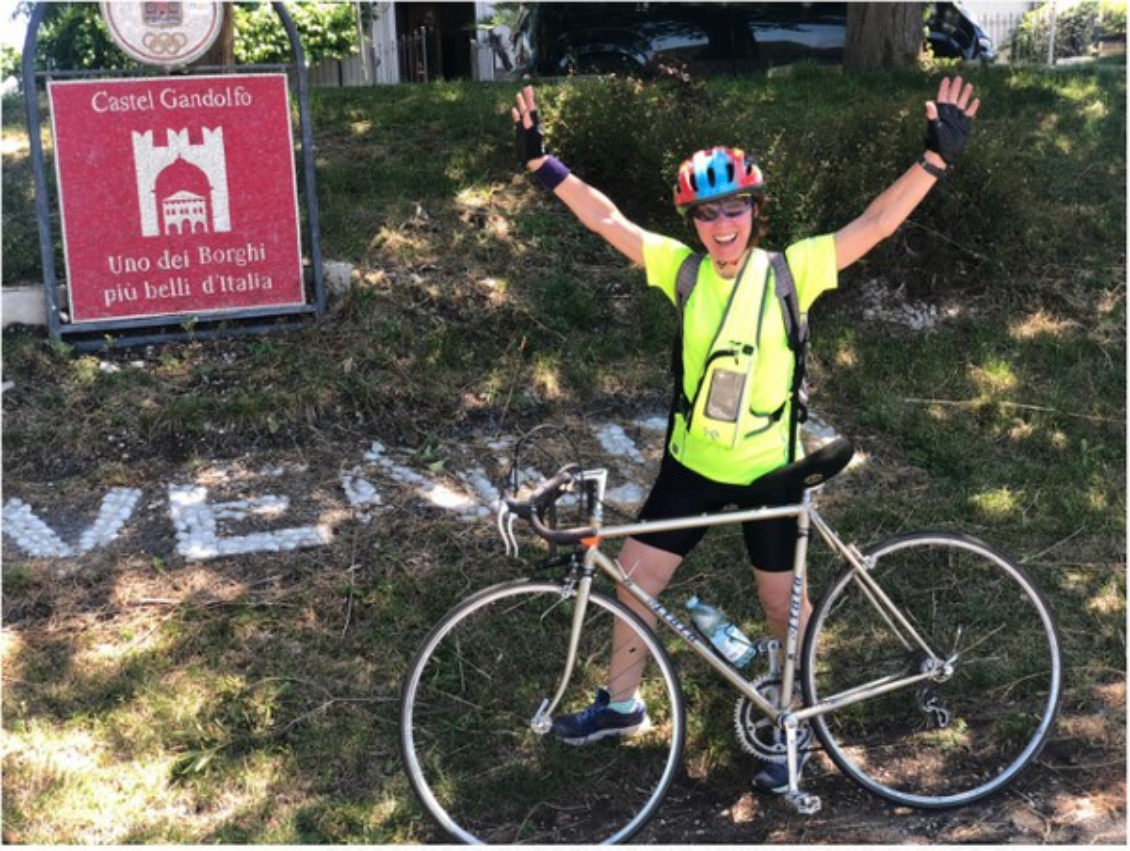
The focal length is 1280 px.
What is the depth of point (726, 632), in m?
3.922
